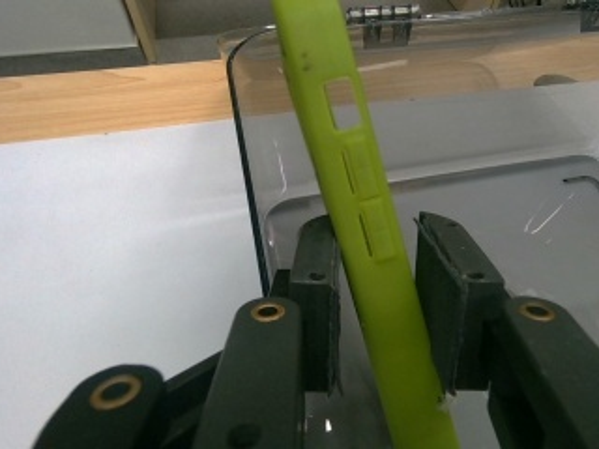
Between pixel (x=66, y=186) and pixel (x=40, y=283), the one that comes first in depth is pixel (x=40, y=283).
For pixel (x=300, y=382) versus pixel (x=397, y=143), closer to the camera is pixel (x=300, y=382).
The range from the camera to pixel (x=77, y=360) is 18 cm.
